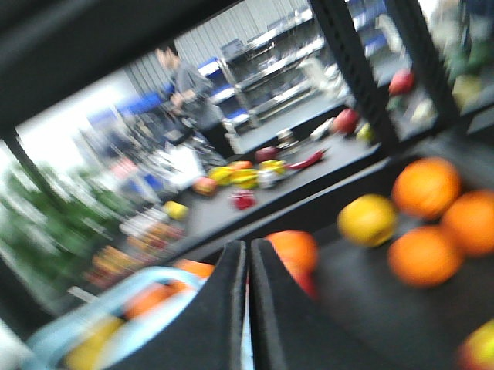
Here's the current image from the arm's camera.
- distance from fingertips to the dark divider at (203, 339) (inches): 2
